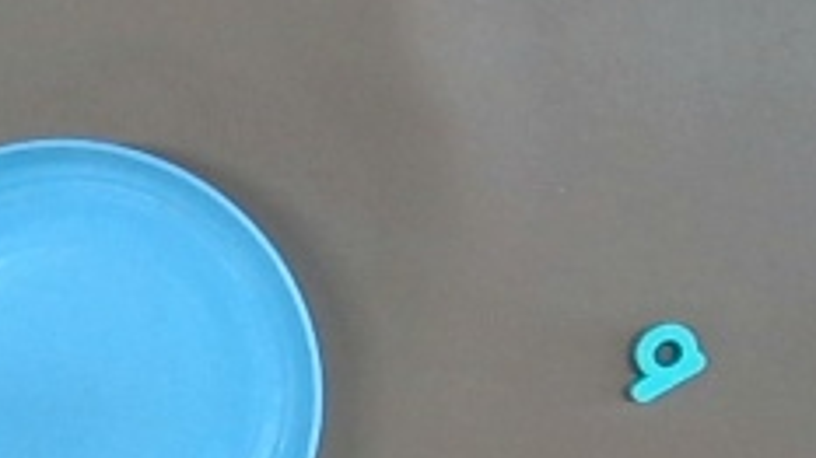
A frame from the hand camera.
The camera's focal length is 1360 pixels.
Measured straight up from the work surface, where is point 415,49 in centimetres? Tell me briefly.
It's 0.0 cm up.

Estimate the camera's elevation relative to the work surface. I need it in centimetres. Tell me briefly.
The camera is at 54.1 cm.

